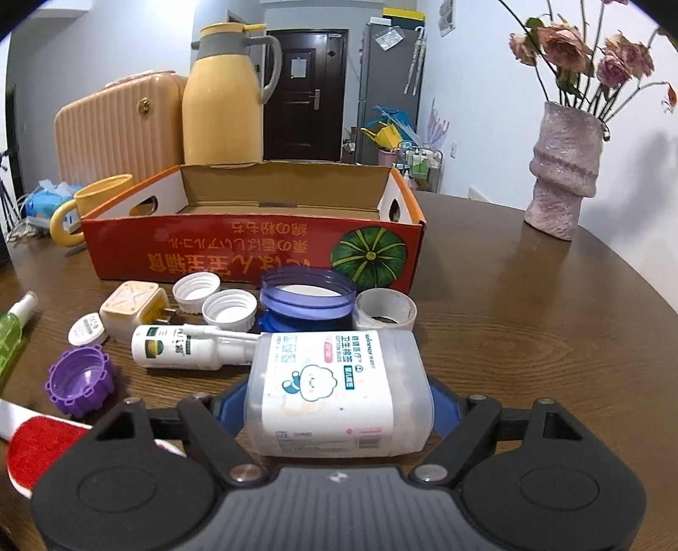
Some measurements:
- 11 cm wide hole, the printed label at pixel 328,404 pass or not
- Yes.
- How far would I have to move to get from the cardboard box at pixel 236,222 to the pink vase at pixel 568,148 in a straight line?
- 52 cm.
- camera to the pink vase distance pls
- 37 cm.
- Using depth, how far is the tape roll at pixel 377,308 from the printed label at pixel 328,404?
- 12 cm.
